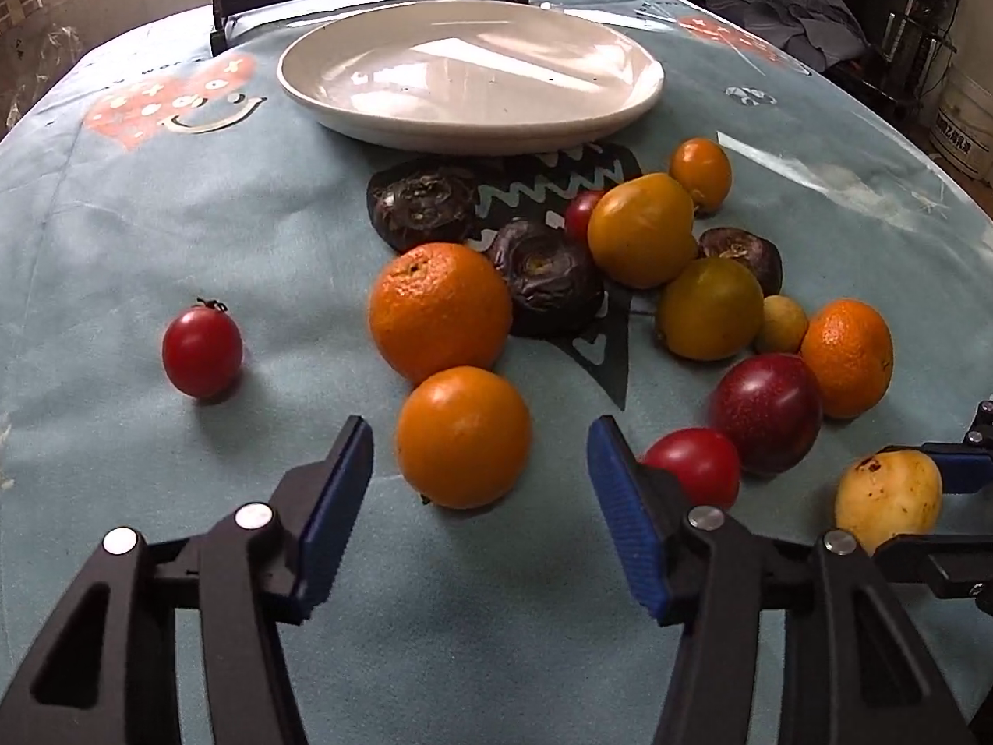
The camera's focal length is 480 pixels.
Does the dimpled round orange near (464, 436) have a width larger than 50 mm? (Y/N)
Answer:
N
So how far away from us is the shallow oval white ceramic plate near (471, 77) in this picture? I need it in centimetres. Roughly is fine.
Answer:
about 31 cm
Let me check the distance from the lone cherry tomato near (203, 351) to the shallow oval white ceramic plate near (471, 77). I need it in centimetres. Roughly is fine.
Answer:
about 26 cm
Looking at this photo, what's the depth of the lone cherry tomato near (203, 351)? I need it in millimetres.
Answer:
about 140 mm
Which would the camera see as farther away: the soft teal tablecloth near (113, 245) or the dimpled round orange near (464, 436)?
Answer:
the soft teal tablecloth
